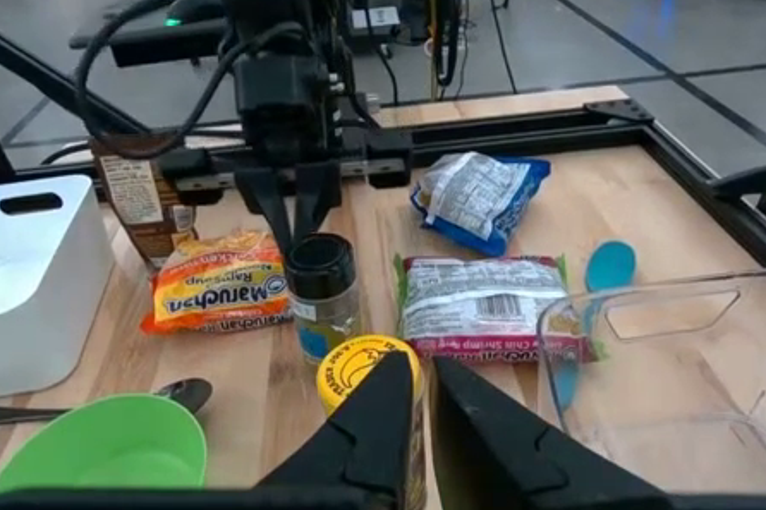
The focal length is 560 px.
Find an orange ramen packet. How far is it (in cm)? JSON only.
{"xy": [218, 285], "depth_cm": 44.5}
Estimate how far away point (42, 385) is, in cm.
41.5
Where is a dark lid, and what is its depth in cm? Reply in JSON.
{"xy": [322, 273], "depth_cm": 33.1}
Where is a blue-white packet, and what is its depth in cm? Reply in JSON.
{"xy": [474, 191], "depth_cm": 49.4}
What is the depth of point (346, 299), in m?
0.348
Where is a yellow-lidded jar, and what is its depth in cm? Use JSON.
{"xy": [356, 356], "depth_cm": 26.9}
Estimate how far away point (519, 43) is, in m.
3.776
